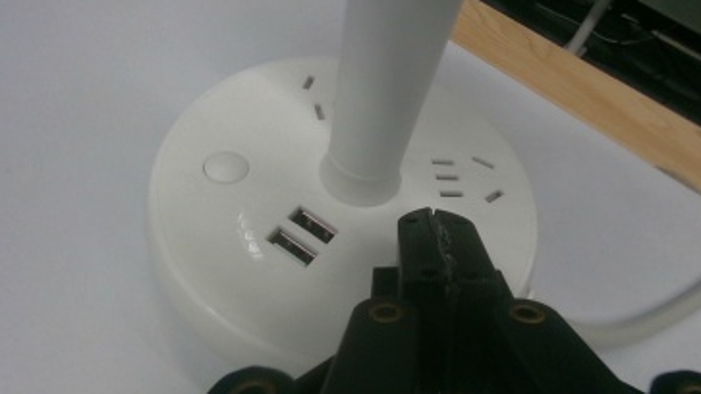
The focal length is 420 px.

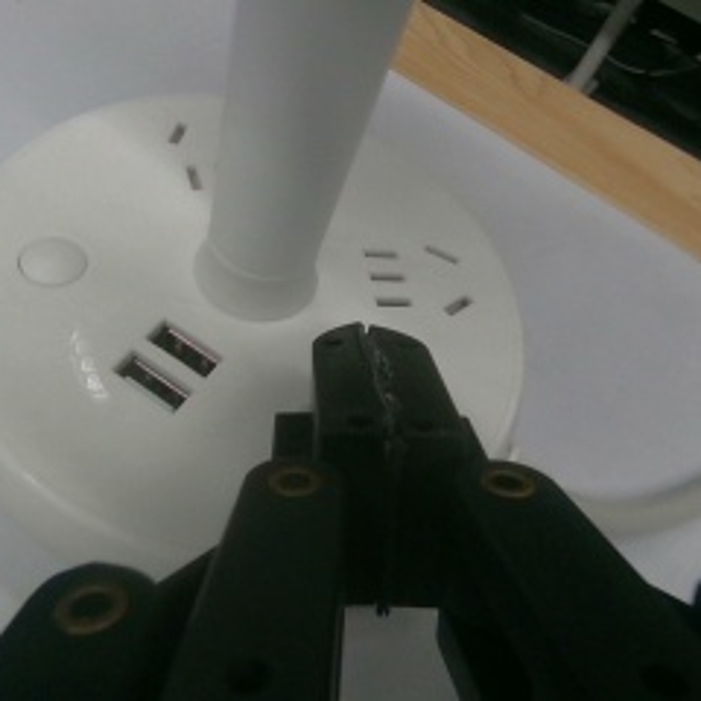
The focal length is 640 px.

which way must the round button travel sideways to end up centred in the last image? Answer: Right
